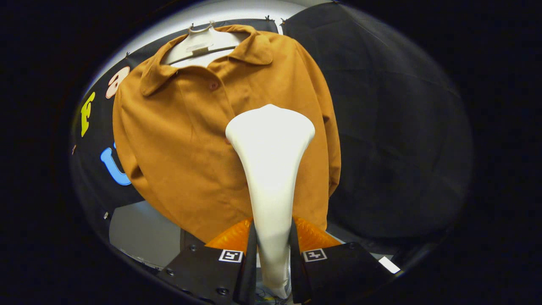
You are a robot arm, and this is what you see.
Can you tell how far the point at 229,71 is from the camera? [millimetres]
163

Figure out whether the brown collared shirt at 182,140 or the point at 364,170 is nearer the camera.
brown collared shirt at 182,140

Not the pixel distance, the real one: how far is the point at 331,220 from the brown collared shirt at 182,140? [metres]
1.132

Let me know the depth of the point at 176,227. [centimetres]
22.5

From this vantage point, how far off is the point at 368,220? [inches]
24.8

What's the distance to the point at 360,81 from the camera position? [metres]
0.413

